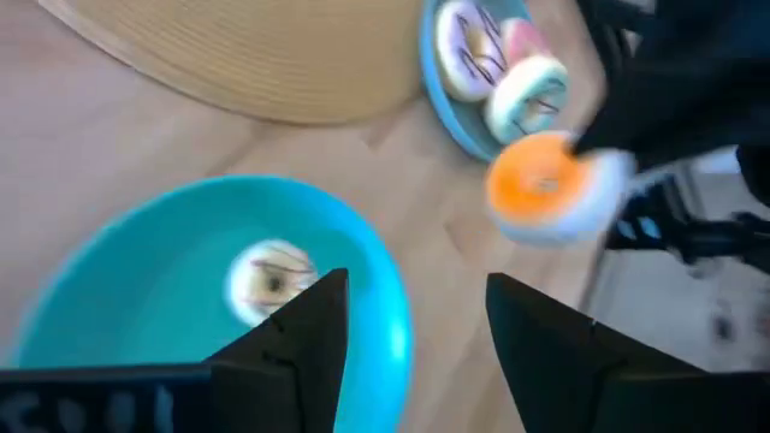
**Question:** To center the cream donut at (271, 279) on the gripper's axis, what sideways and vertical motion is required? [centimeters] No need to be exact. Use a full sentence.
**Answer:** The in-plane displacement from the gripper axis to the cream donut at (271, 279) amounts to 7 cm left and 5 cm down.

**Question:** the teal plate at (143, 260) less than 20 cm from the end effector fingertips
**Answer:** yes

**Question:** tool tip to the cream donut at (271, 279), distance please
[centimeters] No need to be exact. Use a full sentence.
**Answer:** The distance separating the cream donut at (271, 279) from the fingertips is 12 cm.

